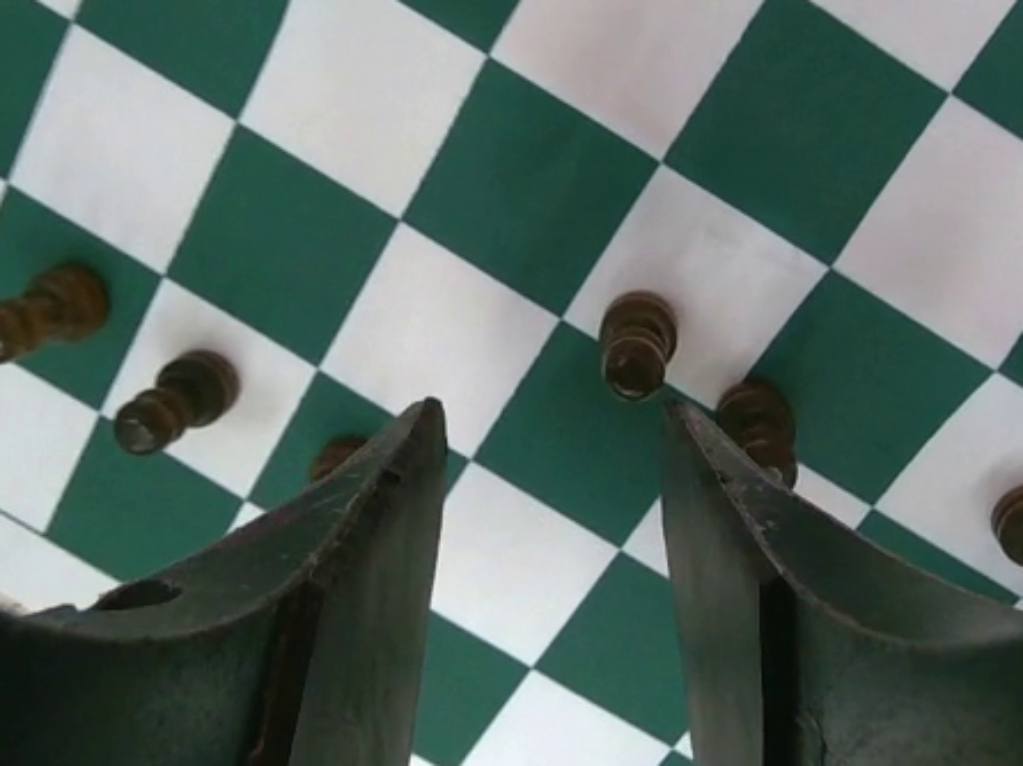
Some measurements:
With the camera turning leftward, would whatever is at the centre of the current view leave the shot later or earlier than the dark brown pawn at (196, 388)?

earlier

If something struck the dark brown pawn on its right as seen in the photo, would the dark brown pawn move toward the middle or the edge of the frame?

the edge

